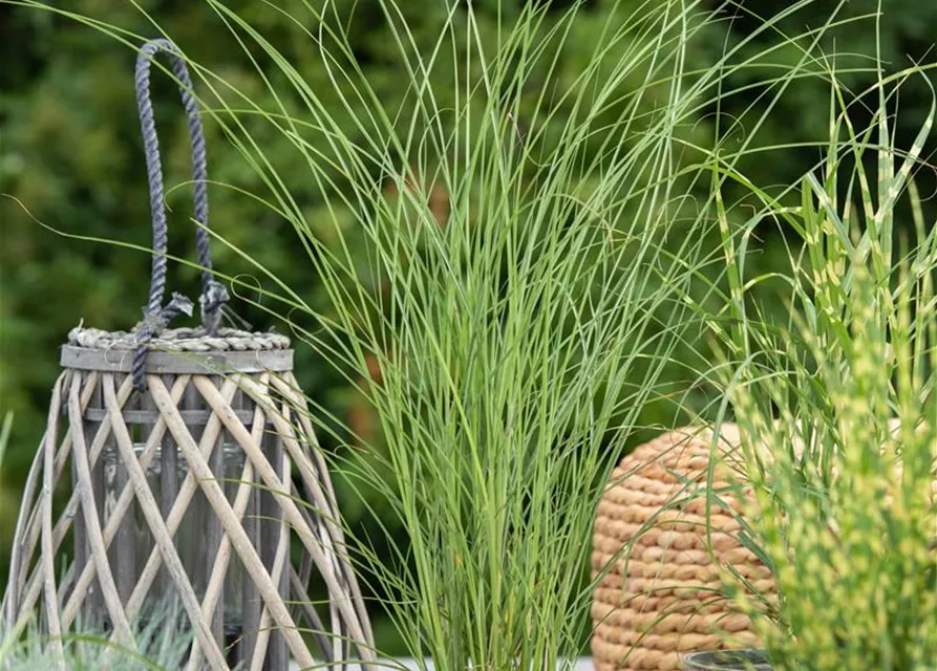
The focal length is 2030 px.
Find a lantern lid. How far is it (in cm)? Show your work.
Location: (178, 351)
Edges: (63, 349), (292, 353)
Span in the image = √((292 − 63)² + (353 − 349)²) = 229 px
True span ≈ 18.6 cm
Depth = focal length × true span / span in the image = 2030 × 18.6 / 229 = 164.9 cm
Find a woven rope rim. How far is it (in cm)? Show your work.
Location: (179, 341)
Edges: (68, 339), (289, 341)
Span in the image = √((289 − 68)² + (341 − 339)²) = 221 px
True span ≈ 18.2 cm
Depth = focal length × true span / span in the image = 2030 × 18.2 / 221 = 167.2 cm
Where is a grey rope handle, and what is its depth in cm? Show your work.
Location: (156, 206)
Edges: (144, 388), (169, 42)
Span in the image = √((169 − 144)² + (388 − 42)²) = 347 px
True span ≈ 28.7 cm
Depth = focal length × true span / span in the image = 2030 × 28.7 / 347 = 167.9 cm
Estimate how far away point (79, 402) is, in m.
1.665
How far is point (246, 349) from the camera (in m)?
1.663
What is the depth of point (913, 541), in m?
1.310
